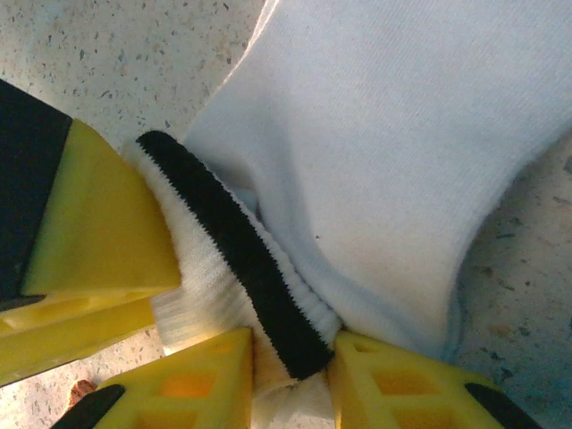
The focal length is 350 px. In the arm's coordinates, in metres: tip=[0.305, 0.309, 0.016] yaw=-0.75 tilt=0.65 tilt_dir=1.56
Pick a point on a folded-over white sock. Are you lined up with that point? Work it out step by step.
Folded-over white sock: pixel (376, 122)
Spot straight below the gripper: (292, 348)
Error right in the picture ≈ 0.024 m
Error up in the picture ≈ 0.056 m
Picture right, in the arm's axes = (cos(yaw), sin(yaw)) = (cos(-0.75), sin(-0.75)) = (0.732, -0.682)
Picture up, in the arm's axes = (-sin(yaw), cos(yaw)) = (0.682, 0.732)
Move = error right × picture right + error up × picture up = 0.024 × (0.732, -0.682) + 0.056 × (0.682, 0.732) = (0.056, 0.025) m
Target = tip + move = (0.305, 0.309) + (0.056, 0.025) = (0.361, 0.334) m
Length of the move = √(0.056² + 0.025²) = 0.061 m
Lined up (within 0.02 m)? 0.061 ≥ 0.02, so no
